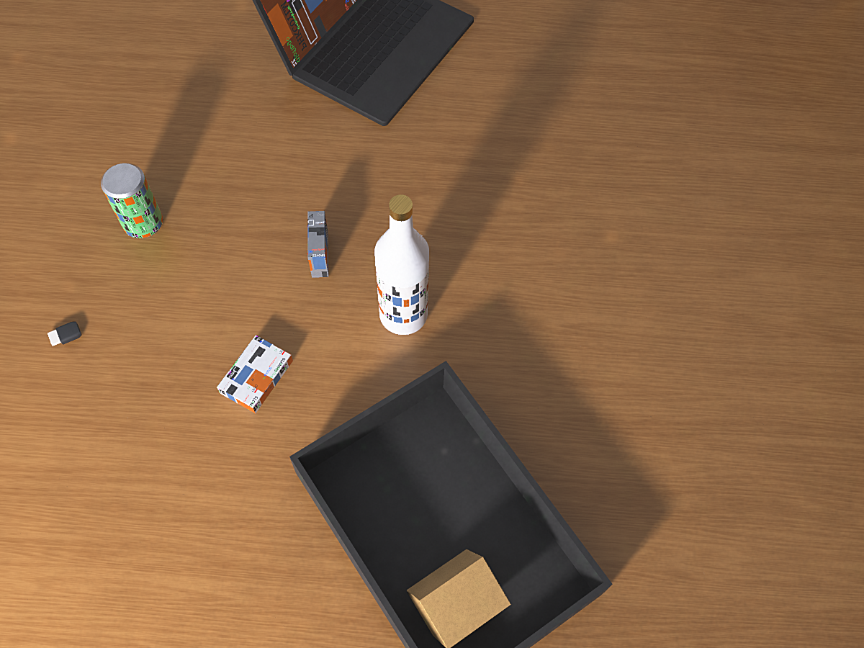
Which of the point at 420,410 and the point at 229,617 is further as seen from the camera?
the point at 420,410

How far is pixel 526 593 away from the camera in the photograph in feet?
4.008

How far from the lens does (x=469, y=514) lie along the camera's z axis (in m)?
1.269

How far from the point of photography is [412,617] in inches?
47.44

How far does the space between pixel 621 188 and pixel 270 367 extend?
0.665 meters

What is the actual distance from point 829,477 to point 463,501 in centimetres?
53.6

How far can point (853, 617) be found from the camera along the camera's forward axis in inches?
47.93

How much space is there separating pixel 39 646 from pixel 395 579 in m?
0.476

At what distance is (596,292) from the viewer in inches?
56.62

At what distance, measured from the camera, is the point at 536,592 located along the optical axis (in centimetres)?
122.2

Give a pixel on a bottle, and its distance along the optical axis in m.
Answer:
[402,271], 1.229 m

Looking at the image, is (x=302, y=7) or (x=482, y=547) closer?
(x=482, y=547)

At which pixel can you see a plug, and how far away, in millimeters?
(65, 333), 1375 millimeters

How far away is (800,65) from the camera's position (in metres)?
1.663

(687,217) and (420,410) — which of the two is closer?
(420,410)

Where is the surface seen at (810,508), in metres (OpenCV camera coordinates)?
(0.541, 0.264, 1.284)

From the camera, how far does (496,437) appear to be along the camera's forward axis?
1.246 m

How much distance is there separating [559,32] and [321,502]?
1.003m

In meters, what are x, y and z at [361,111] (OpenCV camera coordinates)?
(-0.124, -0.375, 1.583)
